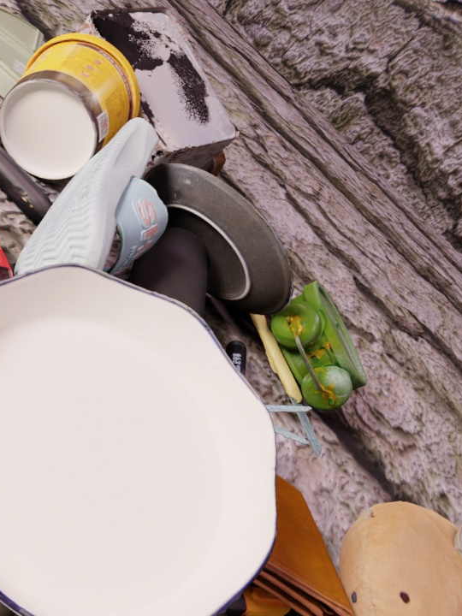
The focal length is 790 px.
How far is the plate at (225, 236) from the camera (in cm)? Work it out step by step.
Opposite edges: (180, 163), (269, 314)
Real span ≈ 16.3 cm
Span in pixels = √((269 − 180)² + (314 − 163)²) = 175 px
Distance from the camera = focal length × real span / span in pixels = 790 × 16.3 / 175 = 73.6 cm
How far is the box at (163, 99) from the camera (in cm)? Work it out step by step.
Opposite edges: (120, 8), (206, 170)
Real span ≈ 21.2 cm
Span in pixels = √((206 − 120)² + (170 − 8)²) = 183 px
Distance from the camera = focal length × real span / span in pixels = 790 × 21.2 / 183 = 91.5 cm
